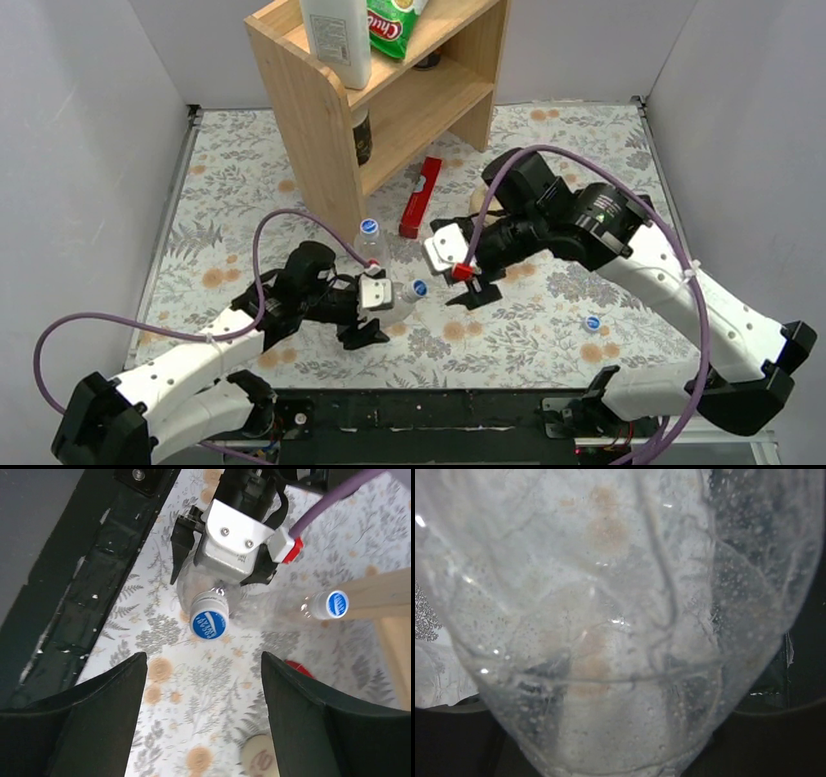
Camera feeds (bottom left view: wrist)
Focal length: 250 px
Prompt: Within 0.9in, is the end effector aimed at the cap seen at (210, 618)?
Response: yes

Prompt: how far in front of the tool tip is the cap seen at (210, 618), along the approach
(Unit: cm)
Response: 4.0cm from the fingertips.

